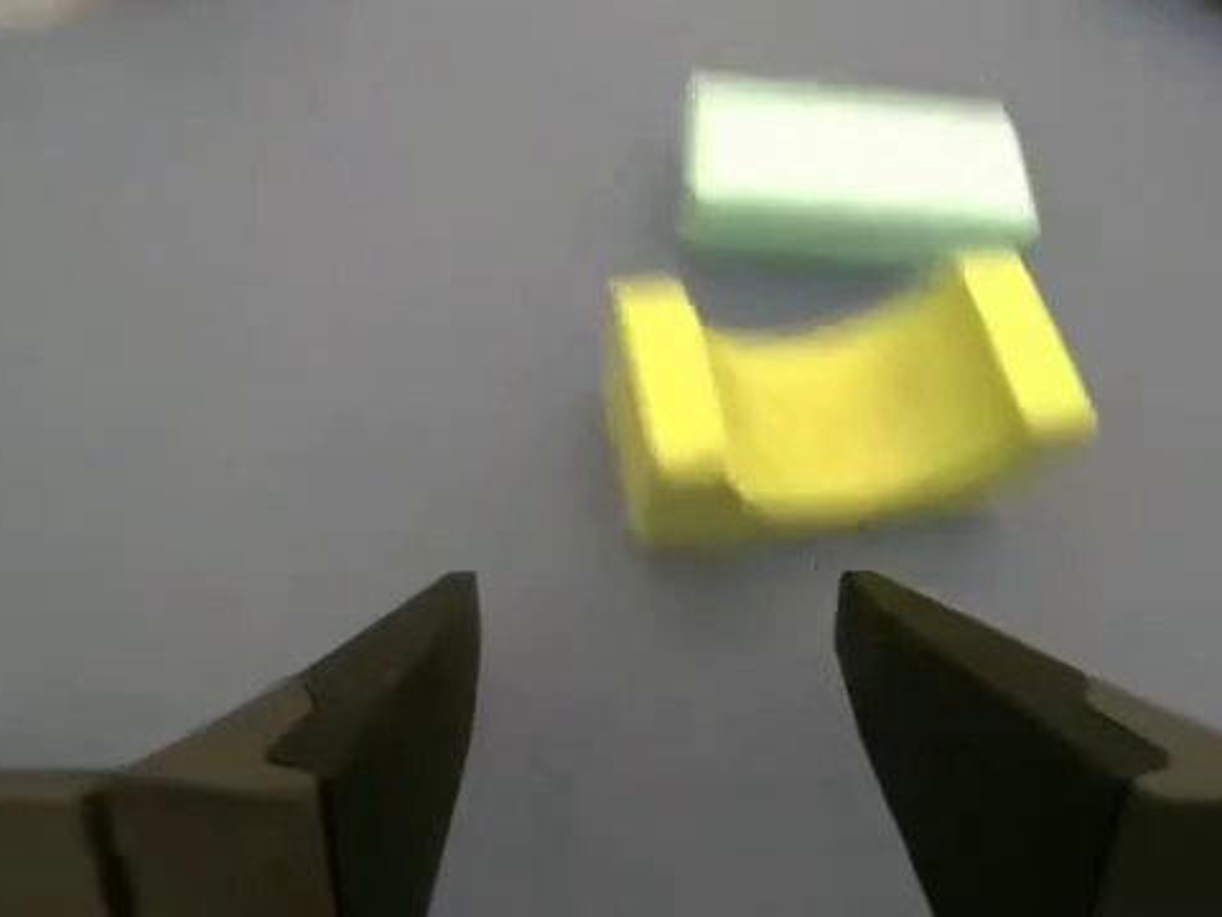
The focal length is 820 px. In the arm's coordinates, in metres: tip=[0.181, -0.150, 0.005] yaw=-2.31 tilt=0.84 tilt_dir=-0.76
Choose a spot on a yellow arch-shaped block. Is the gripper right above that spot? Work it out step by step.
Yellow arch-shaped block: at (841, 411)
Where the gripper would land: (650, 624)
Error right in the image ≈ 0.028 m
Error up in the image ≈ 0.028 m
Image right, in the arm's axes = (cos(yaw), sin(yaw)) = (cos(-2.31), sin(-2.31)) = (-0.674, -0.739)
Image up, in the arm's axes = (-sin(yaw), cos(yaw)) = (0.739, -0.674)
Move = error right × image right + error up × image up = 0.028 × (-0.674, -0.739) + 0.028 × (0.739, -0.674) = (0.002, -0.040) m
New position = tip + move = (0.181, -0.150) + (0.002, -0.040) = (0.183, -0.190) m
Distance to move = √(0.002² + (-0.040)²) = 0.040 m
Lined up (within 0.02 m)? 0.040 ≥ 0.02, so no
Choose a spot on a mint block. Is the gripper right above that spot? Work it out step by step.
Mint block: at (854, 154)
Where the gripper would land: (650, 624)
Error right in the image ≈ 0.037 m
Error up in the image ≈ 0.080 m
Image right, in the arm's axes = (cos(yaw), sin(yaw)) = (cos(-2.31), sin(-2.31)) = (-0.674, -0.739)
Image up, in the arm's axes = (-sin(yaw), cos(yaw)) = (0.739, -0.674)
Move = error right × image right + error up × image up = 0.037 × (-0.674, -0.739) + 0.080 × (0.739, -0.674) = (0.034, -0.081) m
New position = tip + move = (0.181, -0.150) + (0.034, -0.081) = (0.215, -0.231) m
Distance to move = √(0.034² + (-0.081)²) = 0.088 m
Lined up (within 0.02 m)? 0.088 ≥ 0.02, so no
